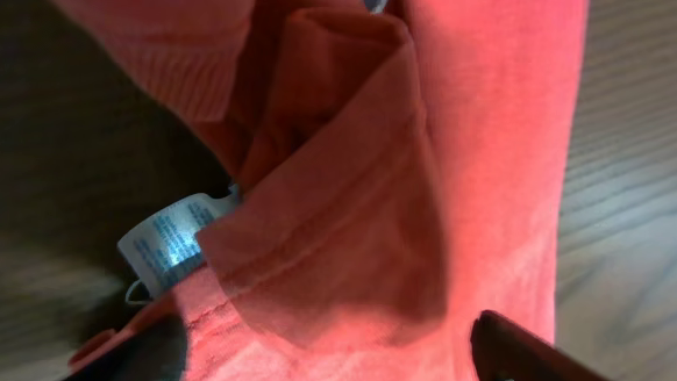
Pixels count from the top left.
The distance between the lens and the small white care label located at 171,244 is 92 millimetres.
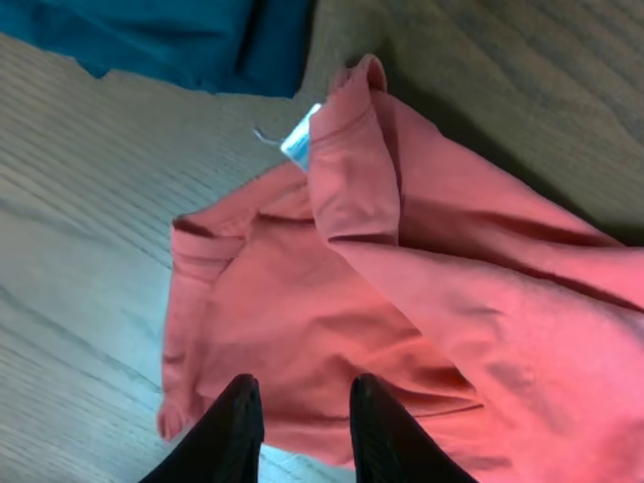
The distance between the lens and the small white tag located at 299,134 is 238 millimetres.
